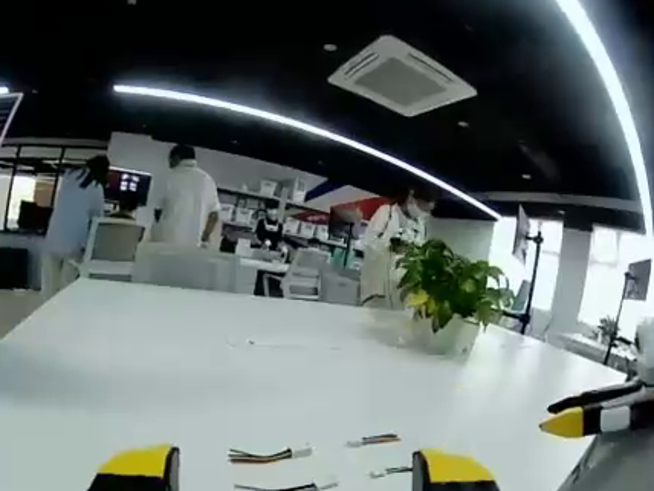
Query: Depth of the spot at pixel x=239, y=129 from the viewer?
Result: 5.207 metres
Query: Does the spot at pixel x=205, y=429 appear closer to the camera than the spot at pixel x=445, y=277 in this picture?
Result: yes
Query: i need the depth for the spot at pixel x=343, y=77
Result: 2.759 metres
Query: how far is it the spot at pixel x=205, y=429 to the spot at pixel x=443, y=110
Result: 3.671 metres
